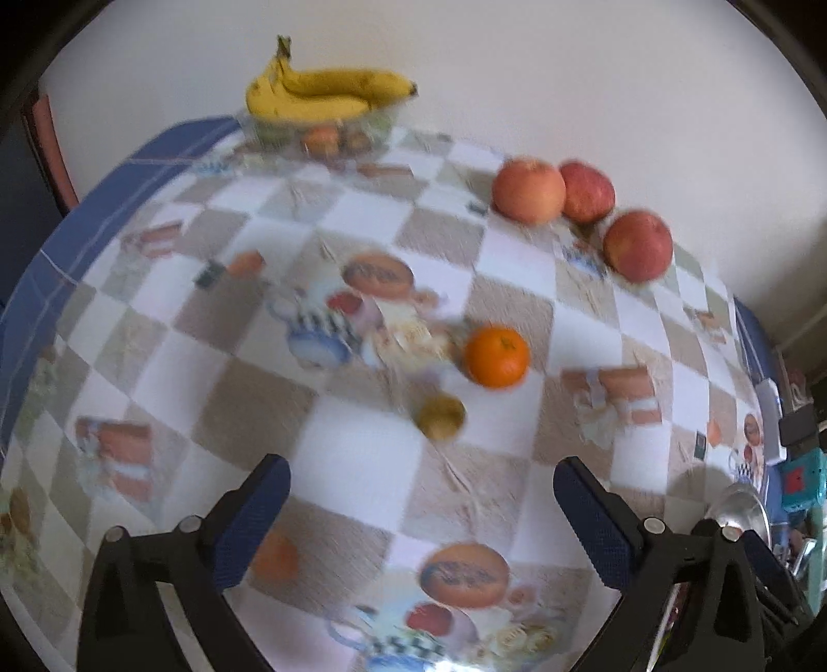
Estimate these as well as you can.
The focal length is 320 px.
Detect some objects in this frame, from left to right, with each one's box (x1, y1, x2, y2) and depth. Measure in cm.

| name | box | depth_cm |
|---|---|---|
| clear plastic container | [237, 98, 410, 160] | 27.1 |
| red apple | [405, 603, 453, 637] | 13.1 |
| red apple | [492, 157, 565, 225] | 23.9 |
| red apple | [559, 160, 616, 225] | 26.3 |
| red apple | [603, 210, 673, 283] | 23.5 |

